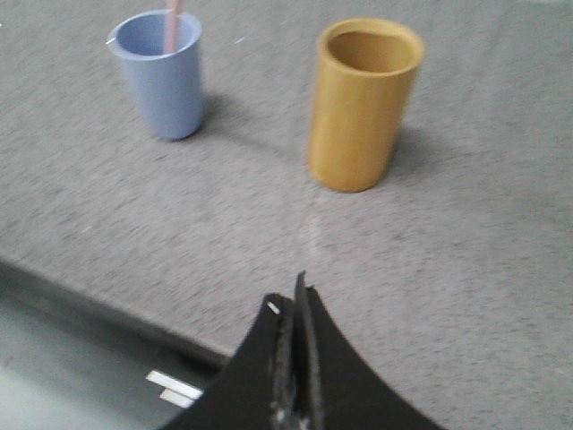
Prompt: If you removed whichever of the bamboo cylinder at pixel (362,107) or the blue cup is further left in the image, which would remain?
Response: The bamboo cylinder

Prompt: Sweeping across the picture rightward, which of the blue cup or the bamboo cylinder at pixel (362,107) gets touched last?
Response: The bamboo cylinder

